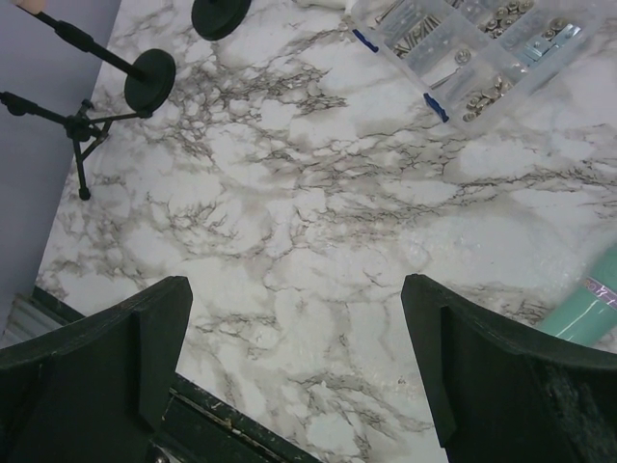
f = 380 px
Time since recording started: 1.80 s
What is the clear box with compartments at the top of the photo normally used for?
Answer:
It is normally used for storing and sorting small parts.
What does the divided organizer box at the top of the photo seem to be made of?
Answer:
It seems to be made of clear plastic.
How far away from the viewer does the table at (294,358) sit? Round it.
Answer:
about 41 centimetres
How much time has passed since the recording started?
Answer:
1.80 seconds have passed since the recording started.
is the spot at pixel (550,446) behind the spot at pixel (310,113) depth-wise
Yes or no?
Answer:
no
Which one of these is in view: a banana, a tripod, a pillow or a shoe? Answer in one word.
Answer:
Tripod
